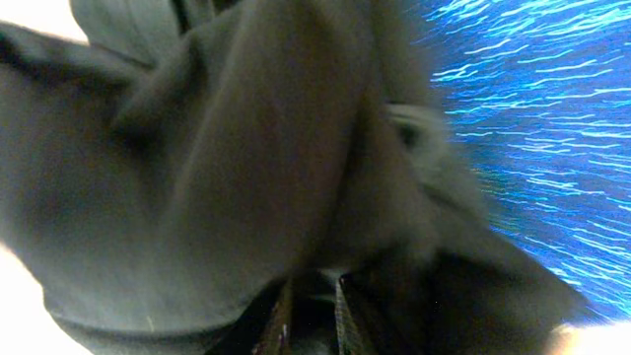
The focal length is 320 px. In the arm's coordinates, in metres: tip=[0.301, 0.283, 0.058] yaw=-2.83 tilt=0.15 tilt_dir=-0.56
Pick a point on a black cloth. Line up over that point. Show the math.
Black cloth: pixel (218, 168)
Spot straight below the gripper: (316, 264)
Gap right in the picture ≈ -0.034 m
Gap up in the picture ≈ 0.031 m
Picture right, in the arm's axes = (cos(yaw), sin(yaw)) = (cos(-2.83), sin(-2.83)) = (-0.952, -0.307)
Picture up, in the arm's axes = (-sin(yaw), cos(yaw)) = (0.307, -0.952)
Move = gap right × picture right + gap up × picture up = -0.034 × (-0.952, -0.307) + 0.031 × (0.307, -0.952) = (0.042, -0.019) m
New position = tip + move = (0.301, 0.283) + (0.042, -0.019) = (0.343, 0.264) m
Length of the move = √(0.042² + (-0.019)²) = 0.046 m
Lined up to begin with (within 0.02 m)? 0.046 ≥ 0.02, so no
